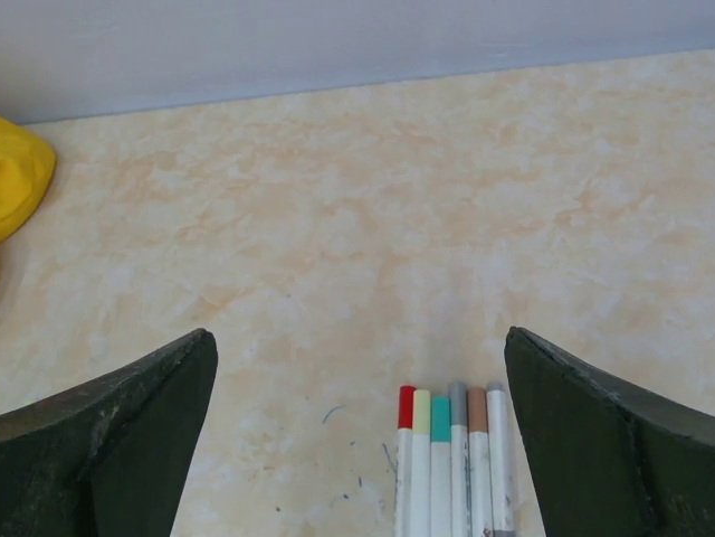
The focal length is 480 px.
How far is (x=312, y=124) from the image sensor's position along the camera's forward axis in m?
0.504

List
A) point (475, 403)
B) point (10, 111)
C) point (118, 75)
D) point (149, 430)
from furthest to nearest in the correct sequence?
point (10, 111)
point (118, 75)
point (475, 403)
point (149, 430)

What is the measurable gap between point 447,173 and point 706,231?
20.9cm

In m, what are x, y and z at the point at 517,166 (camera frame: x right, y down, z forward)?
(0.142, -0.090, 0.421)

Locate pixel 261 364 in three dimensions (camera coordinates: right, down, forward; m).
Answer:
(-0.077, 0.077, 0.392)

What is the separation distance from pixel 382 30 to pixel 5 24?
1.305 ft

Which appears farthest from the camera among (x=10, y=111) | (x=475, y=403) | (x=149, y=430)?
(x=10, y=111)

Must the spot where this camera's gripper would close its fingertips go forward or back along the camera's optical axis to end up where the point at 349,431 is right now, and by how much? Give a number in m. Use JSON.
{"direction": "forward", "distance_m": 0.202}

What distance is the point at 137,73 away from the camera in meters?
0.556

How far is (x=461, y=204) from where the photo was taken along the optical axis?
417 mm

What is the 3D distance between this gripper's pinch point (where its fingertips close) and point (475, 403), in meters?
0.211

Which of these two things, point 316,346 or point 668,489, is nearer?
point 668,489

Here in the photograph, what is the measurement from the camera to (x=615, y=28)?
441mm

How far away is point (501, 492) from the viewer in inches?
11.74

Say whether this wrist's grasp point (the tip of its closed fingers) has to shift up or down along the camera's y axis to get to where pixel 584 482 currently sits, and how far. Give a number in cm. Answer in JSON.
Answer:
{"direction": "down", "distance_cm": 2.1}

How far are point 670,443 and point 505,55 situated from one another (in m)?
0.487

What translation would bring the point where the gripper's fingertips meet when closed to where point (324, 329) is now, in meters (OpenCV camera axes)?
(-0.027, 0.028, 0.244)

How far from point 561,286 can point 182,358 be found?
12.25 inches

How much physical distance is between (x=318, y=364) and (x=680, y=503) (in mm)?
327

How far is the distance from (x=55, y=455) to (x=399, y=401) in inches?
11.55

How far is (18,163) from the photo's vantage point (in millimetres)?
523

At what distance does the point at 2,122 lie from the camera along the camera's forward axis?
592mm

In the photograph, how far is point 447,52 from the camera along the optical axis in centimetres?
48.6

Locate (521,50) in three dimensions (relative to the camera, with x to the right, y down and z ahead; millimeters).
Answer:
(163, -216, 473)

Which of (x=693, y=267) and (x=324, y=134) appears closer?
(x=693, y=267)

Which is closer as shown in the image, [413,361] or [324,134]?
[413,361]

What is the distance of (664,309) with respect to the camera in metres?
0.335
